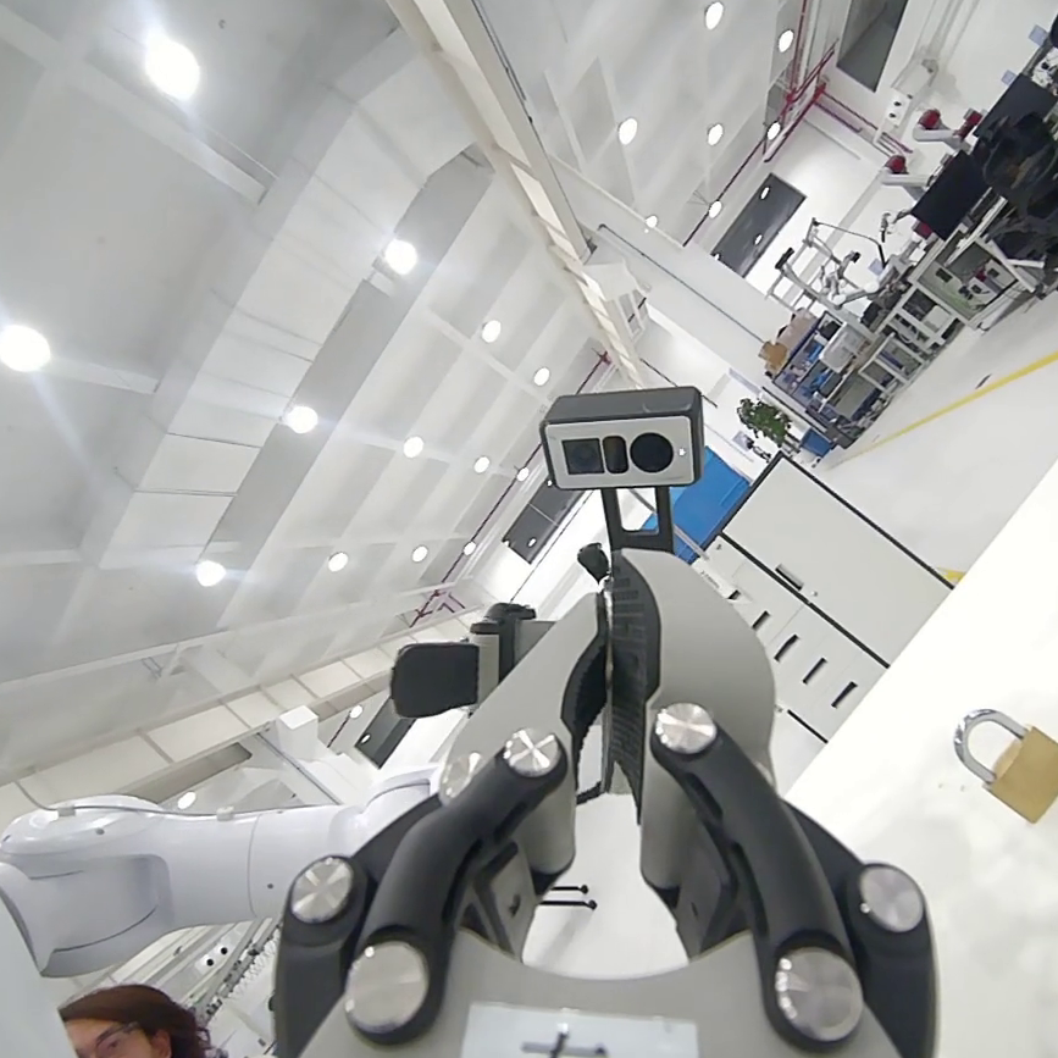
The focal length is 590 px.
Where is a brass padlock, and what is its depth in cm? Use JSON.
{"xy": [1035, 766], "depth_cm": 30.4}
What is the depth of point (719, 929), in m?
0.077
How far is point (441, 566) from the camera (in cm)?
641.9
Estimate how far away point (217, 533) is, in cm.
381.4
